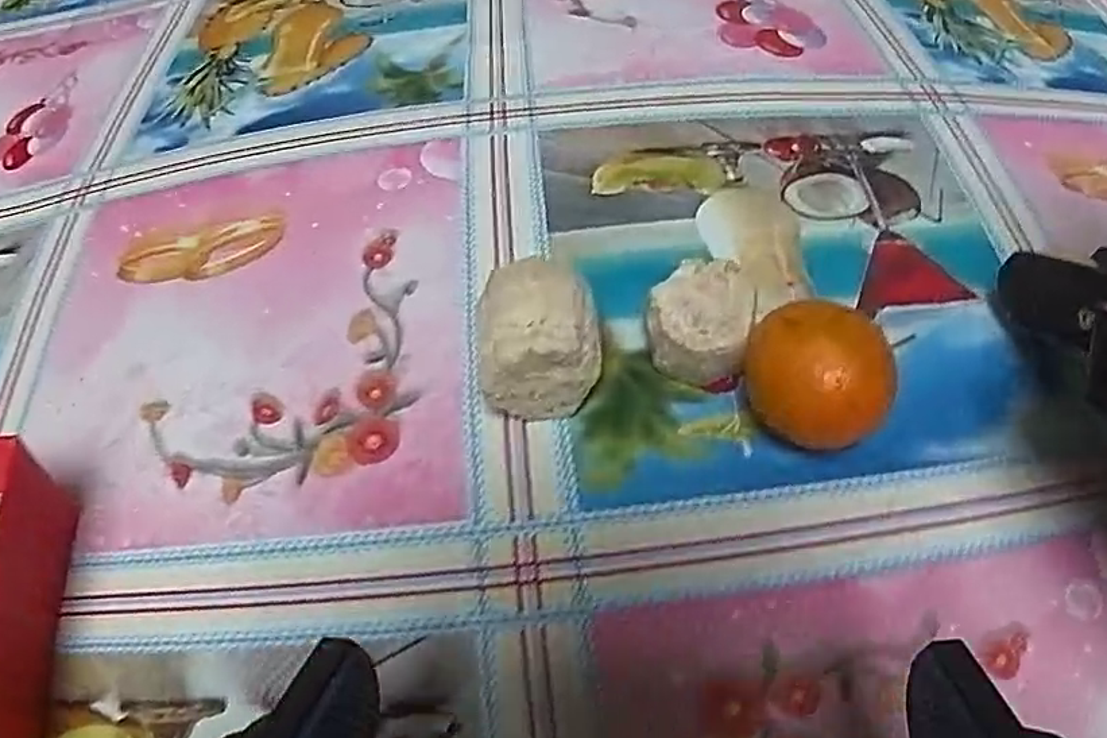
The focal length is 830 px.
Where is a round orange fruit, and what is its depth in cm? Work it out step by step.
Location: (820, 370)
Edges: (743, 375), (895, 375)
Apparent span = 895 - 743 = 152 px
Physical span: about 3.1 cm
Depth = focal length * physical span / apparent span = 830 * 3.1 / 152 = 16.9 cm
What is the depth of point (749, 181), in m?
0.223
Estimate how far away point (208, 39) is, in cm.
27.4
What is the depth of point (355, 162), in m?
0.225
